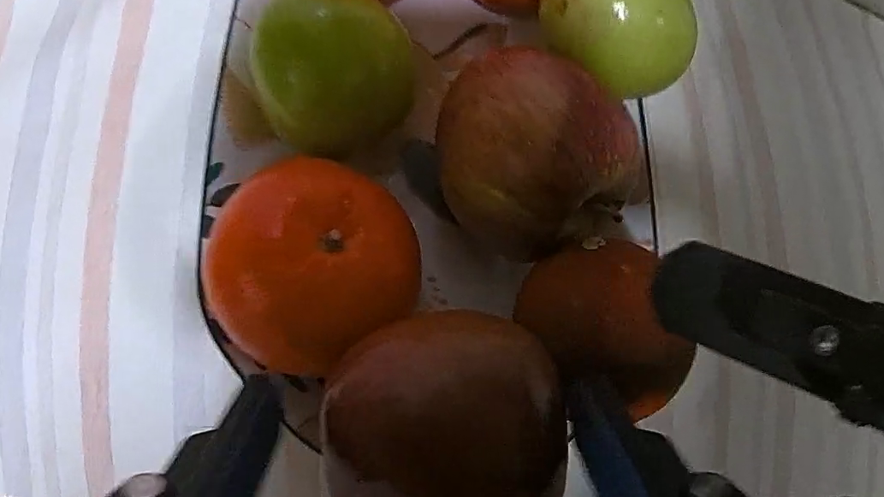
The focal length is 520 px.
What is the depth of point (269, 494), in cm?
16.9
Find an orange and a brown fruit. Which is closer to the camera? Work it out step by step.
Orange: at (312, 254), depth ≈ 13.0 cm
Brown fruit: at (445, 424), depth ≈ 9.7 cm
Compare the depths: 9.7 < 13.0
Closer: brown fruit
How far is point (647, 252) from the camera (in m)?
0.136
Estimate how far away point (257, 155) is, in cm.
17.2
